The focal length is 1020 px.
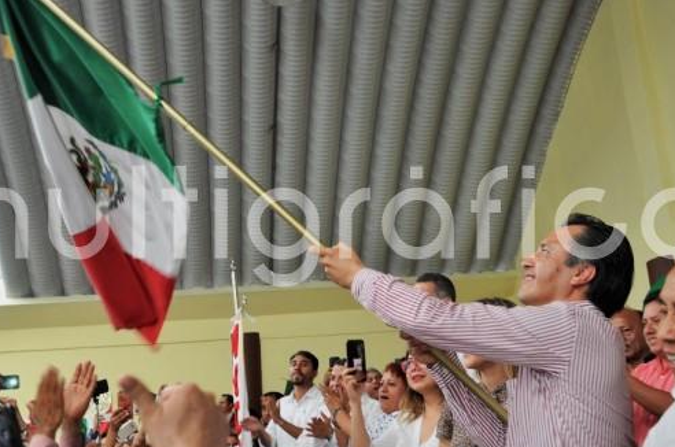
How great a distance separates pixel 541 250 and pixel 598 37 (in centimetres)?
648

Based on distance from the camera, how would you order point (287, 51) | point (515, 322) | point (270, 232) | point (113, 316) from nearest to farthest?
point (515, 322), point (113, 316), point (287, 51), point (270, 232)

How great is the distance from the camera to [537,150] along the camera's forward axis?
1027cm

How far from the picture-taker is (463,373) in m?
2.91

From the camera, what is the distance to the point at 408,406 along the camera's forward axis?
184 inches

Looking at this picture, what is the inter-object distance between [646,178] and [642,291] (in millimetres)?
905

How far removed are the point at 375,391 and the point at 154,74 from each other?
13.6 feet

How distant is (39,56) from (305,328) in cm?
915

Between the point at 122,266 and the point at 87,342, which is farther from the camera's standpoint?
the point at 87,342

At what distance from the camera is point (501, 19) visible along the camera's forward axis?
9058 mm

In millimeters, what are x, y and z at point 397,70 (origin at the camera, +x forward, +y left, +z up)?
(9294, -542, 1391)

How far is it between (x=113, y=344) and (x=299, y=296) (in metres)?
2.27

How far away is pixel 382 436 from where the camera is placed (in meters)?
5.16

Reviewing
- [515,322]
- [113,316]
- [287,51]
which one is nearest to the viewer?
[515,322]

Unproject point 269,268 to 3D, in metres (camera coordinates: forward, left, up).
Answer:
(11.42, 0.76, -0.50)

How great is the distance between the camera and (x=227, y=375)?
12.1 m

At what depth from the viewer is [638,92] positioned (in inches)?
315

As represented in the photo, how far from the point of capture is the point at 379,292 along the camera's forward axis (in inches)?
104

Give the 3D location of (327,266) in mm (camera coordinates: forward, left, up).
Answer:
(2849, 29, -121)

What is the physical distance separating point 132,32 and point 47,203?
2.42 meters

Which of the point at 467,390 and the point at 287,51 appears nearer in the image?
the point at 467,390

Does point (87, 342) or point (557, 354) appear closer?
point (557, 354)

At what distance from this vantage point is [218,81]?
9216 millimetres
